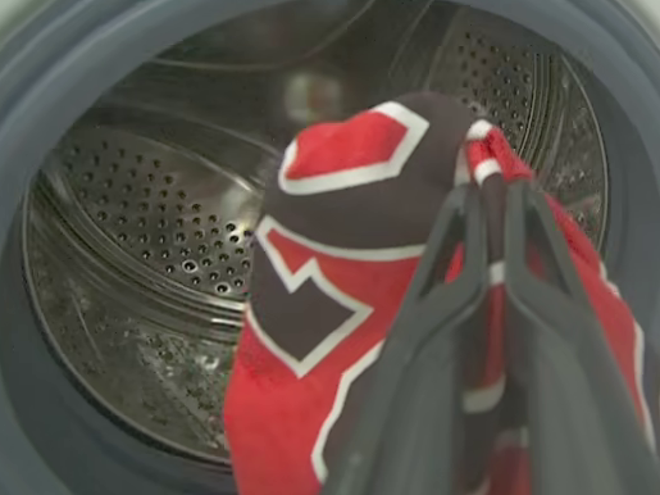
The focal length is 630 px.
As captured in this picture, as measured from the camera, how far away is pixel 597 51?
0.231 metres

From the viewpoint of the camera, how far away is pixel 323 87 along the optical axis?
62.8cm

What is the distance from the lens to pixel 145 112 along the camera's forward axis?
620 millimetres

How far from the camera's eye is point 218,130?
63.9cm

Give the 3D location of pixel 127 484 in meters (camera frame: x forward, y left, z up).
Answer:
(0.358, 0.094, -0.114)

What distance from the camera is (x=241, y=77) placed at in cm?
61.3

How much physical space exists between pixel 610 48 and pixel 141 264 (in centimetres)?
56.0

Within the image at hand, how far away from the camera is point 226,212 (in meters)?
0.674

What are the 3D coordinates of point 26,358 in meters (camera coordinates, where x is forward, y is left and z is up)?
(0.312, 0.123, -0.045)

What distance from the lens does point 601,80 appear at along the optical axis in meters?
0.240

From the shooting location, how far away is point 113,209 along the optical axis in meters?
0.675

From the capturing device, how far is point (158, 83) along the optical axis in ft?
1.975

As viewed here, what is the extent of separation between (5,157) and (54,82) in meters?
0.031

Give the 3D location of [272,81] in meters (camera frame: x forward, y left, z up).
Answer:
(0.621, 0.055, 0.158)
